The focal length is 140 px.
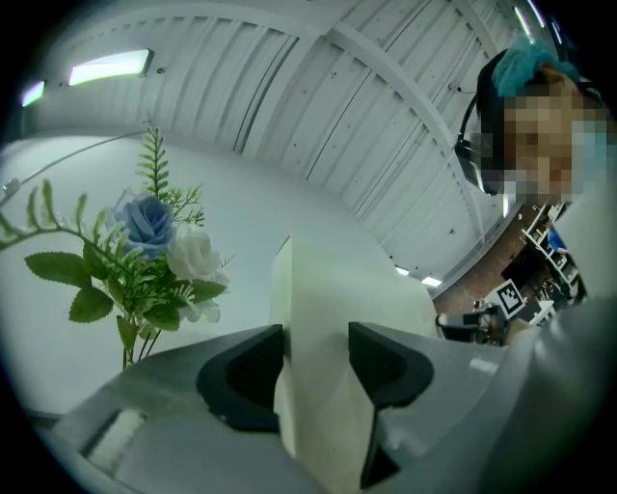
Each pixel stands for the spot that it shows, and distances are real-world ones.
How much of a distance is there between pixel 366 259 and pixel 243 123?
4.569ft

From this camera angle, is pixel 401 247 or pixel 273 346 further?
pixel 401 247

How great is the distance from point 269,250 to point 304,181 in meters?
1.05

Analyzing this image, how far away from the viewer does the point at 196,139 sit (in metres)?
0.86

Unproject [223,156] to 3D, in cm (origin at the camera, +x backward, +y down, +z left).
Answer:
(-79.5, -64.1, 60.9)

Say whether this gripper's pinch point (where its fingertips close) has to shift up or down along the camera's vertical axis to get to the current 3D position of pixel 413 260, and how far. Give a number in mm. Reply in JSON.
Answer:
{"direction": "down", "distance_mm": 135}

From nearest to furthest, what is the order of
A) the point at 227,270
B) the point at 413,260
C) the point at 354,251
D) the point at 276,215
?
the point at 227,270 < the point at 276,215 < the point at 354,251 < the point at 413,260

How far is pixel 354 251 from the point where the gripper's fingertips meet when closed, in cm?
57.0

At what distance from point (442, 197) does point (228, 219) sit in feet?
9.00

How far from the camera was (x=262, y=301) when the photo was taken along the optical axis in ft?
0.88

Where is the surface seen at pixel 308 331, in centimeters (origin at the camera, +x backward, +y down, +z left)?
(-9.5, 5.7, 0.3)

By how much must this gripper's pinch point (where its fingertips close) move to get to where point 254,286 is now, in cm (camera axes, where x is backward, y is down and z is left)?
(-17.4, 1.9, 12.9)

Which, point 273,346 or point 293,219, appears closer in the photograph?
point 273,346

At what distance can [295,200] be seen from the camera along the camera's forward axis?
77.3 cm

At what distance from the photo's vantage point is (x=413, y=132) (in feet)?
3.71

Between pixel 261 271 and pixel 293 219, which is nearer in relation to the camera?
pixel 261 271

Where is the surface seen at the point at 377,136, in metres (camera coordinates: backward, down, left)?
(-1.158, -1.142, -0.643)

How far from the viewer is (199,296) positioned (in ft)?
0.29

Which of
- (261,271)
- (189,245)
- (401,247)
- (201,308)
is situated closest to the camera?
(189,245)

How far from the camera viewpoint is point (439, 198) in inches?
68.98

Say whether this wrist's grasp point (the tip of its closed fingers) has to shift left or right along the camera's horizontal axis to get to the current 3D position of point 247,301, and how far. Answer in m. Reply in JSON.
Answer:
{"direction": "left", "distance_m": 0.131}

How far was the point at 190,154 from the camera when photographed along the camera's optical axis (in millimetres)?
596

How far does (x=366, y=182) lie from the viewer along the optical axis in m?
1.49

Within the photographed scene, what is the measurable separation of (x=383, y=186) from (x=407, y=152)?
1.606 ft

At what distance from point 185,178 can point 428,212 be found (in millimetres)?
2782

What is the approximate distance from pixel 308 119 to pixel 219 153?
2.576 ft

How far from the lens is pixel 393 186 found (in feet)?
5.10
